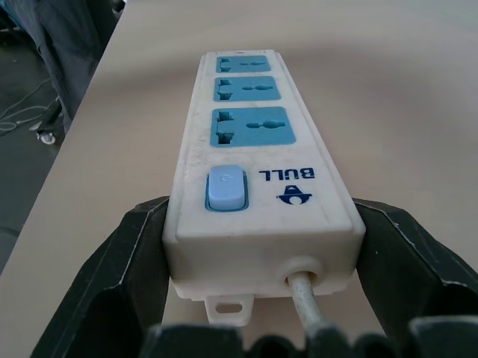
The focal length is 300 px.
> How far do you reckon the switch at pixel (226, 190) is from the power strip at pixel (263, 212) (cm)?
1.2 cm
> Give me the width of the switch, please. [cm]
1.1 cm
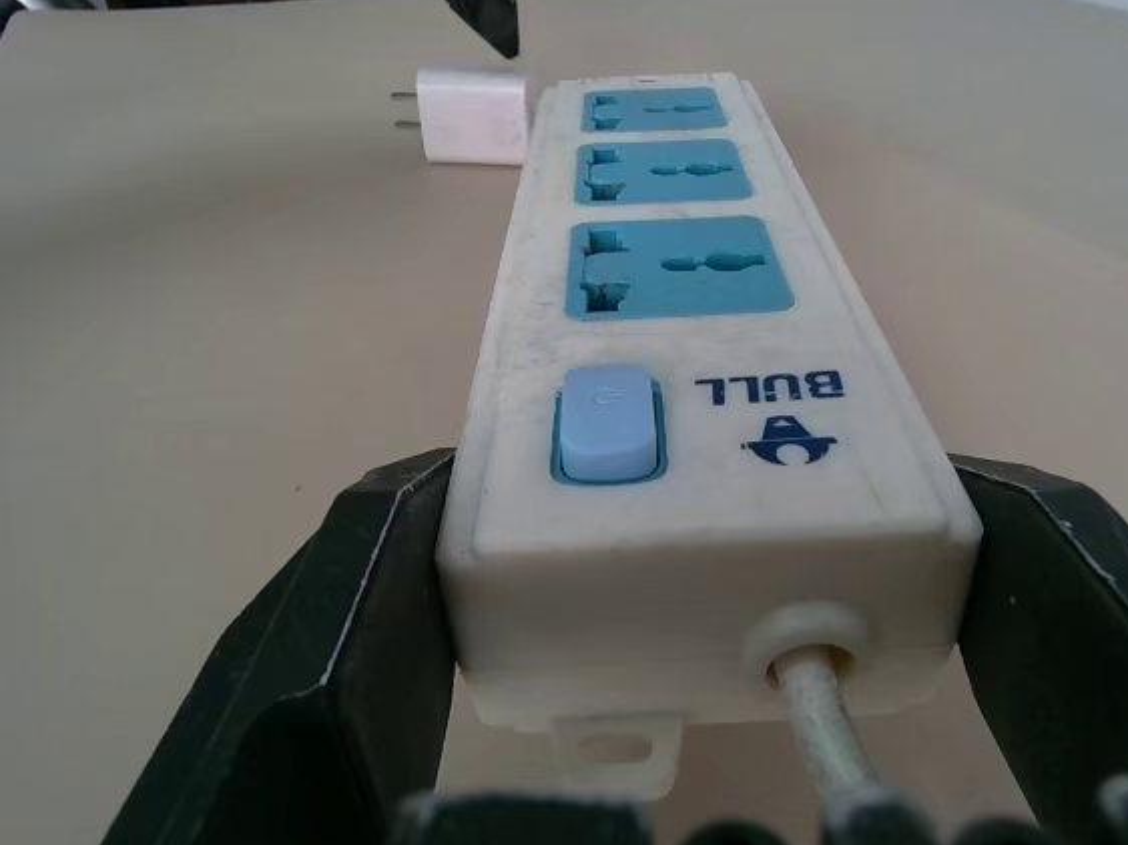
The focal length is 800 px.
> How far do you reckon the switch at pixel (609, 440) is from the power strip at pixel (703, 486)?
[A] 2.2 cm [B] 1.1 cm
[B]
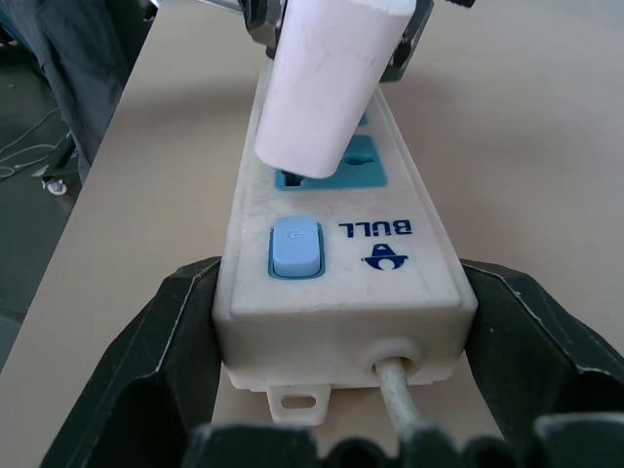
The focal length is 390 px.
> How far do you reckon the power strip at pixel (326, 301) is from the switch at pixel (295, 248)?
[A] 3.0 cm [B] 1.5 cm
[B]
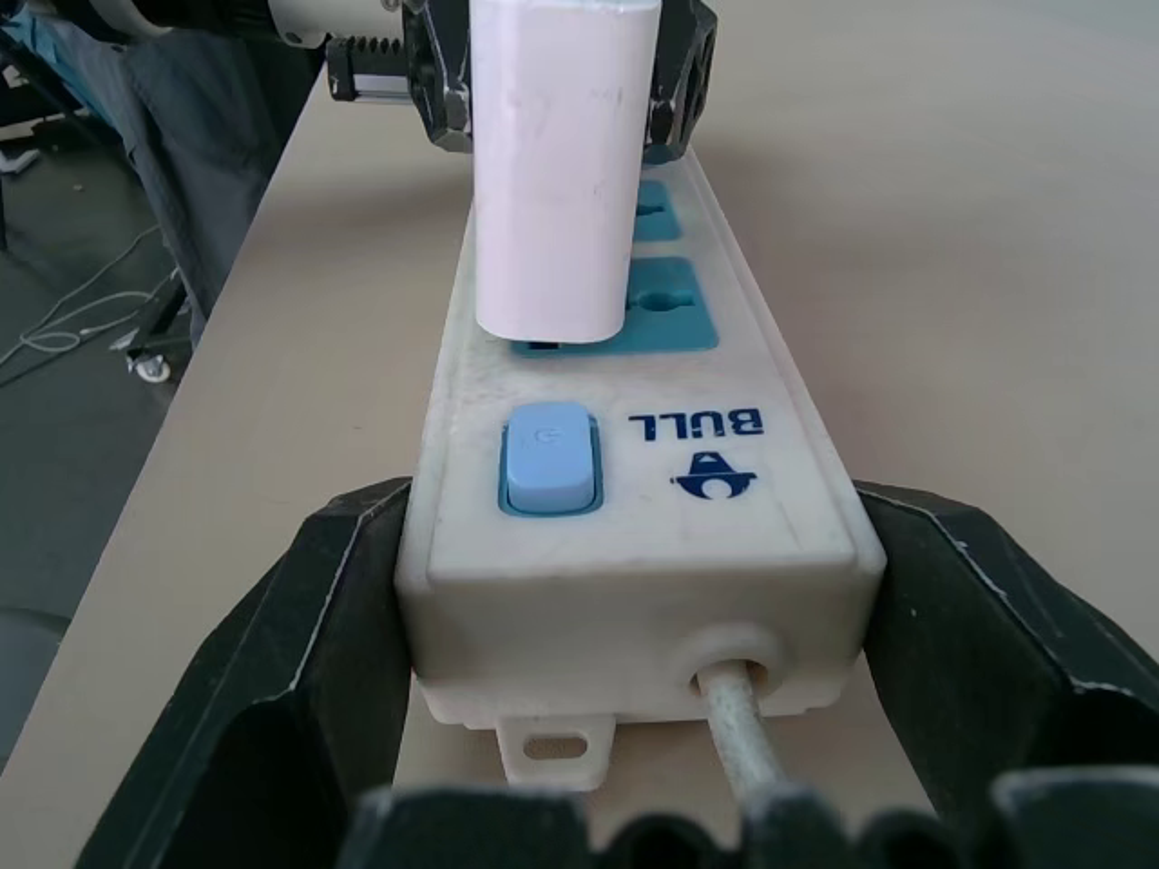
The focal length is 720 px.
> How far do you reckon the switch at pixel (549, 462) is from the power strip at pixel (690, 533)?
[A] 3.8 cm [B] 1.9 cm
[B]
